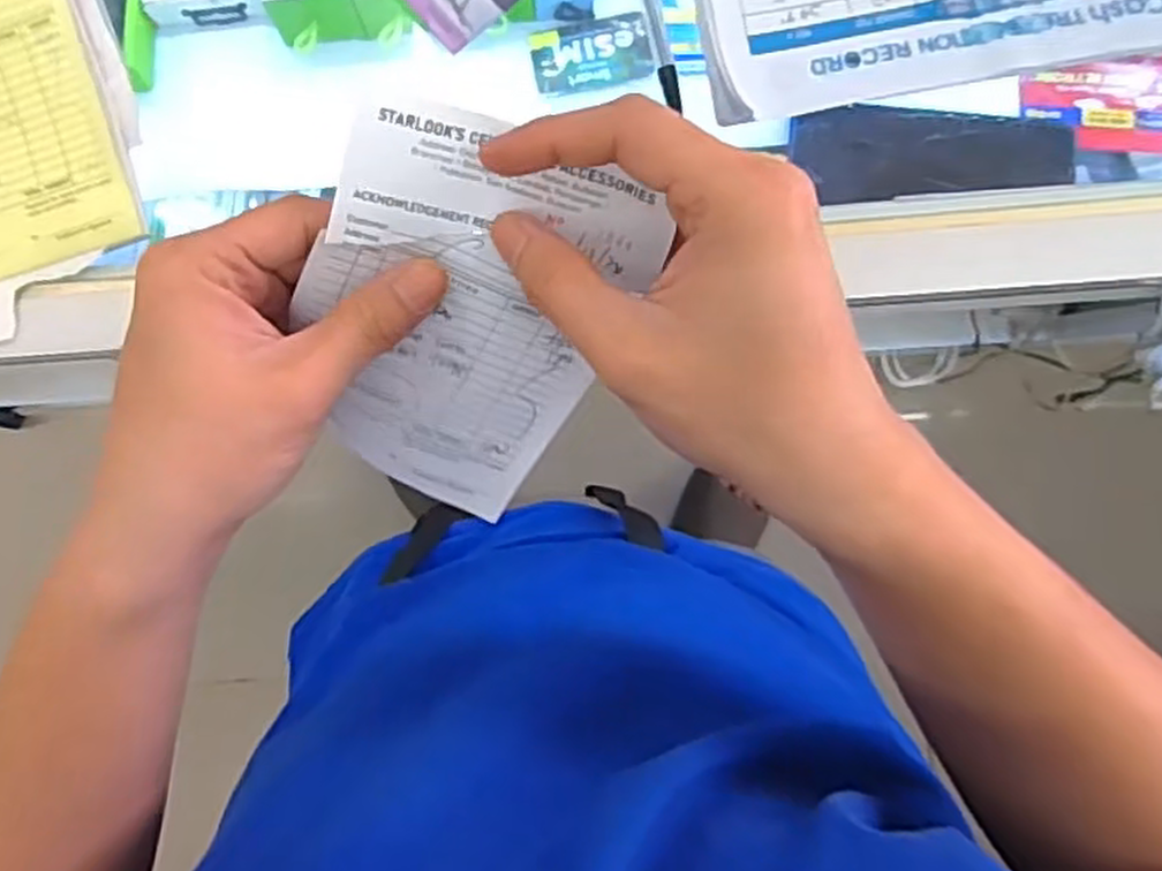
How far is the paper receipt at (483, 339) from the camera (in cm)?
31.8
